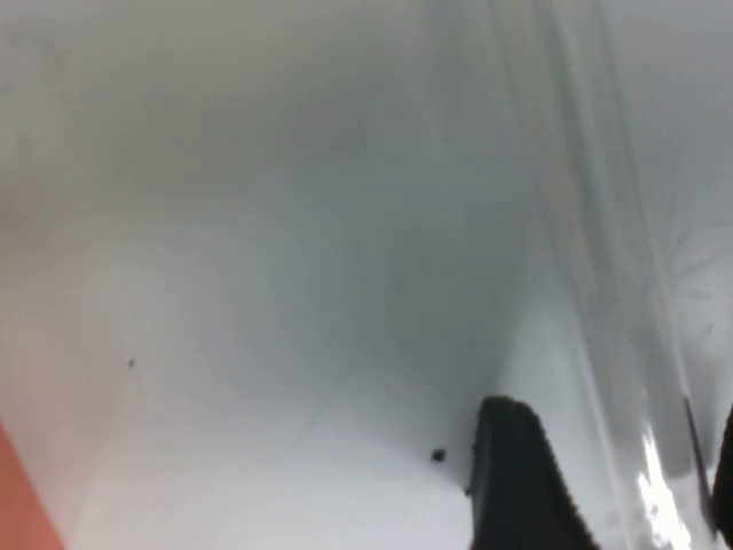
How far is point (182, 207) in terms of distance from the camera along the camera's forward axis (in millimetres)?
101

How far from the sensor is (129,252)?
4.02 inches

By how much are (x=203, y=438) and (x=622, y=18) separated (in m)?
0.089

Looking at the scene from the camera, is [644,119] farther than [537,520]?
Yes

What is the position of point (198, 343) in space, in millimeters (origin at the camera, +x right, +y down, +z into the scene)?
(-24, 9, 106)

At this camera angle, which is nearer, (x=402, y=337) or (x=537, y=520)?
(x=537, y=520)

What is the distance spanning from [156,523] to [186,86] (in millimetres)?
67

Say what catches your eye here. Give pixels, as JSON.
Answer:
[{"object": "clear test tube", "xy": [606, 285]}]

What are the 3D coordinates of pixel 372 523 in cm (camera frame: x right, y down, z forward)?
(0.2, 3.9, 11.4)

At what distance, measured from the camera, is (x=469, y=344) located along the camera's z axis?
0.111 m

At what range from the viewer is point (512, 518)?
0.074 metres

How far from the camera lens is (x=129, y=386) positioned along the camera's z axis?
0.106 meters

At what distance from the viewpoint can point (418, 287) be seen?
10.8 centimetres

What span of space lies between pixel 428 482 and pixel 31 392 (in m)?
0.063

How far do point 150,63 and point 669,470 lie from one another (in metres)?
0.107

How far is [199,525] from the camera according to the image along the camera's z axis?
0.111 m

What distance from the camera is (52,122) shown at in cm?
9.8
